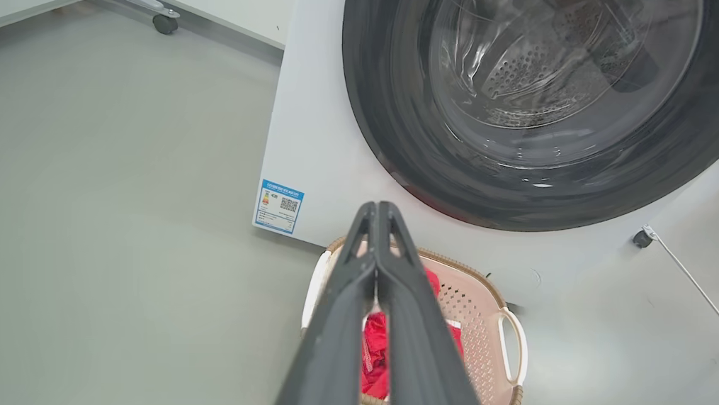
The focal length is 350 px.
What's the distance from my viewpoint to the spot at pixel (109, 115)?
Depth: 769 mm.
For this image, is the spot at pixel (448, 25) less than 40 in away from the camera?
Yes.
